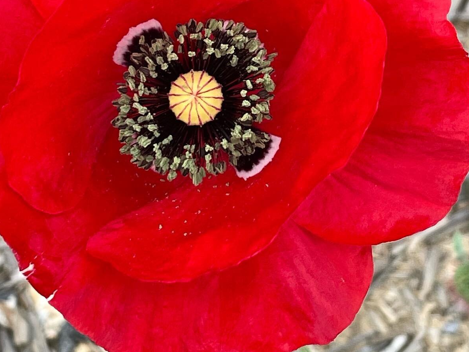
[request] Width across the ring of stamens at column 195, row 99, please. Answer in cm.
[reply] About 2.5 cm across.
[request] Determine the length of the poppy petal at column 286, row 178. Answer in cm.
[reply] I'd say 4.4 cm.
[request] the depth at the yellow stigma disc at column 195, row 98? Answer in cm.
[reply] About 14.6 cm from the camera.
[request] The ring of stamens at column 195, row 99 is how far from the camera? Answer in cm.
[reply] Looks like 14.6 cm.
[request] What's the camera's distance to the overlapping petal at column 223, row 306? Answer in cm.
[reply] 12.9 cm.
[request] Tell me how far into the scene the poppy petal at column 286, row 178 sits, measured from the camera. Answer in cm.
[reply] It's roughly 12.9 cm from the lens.
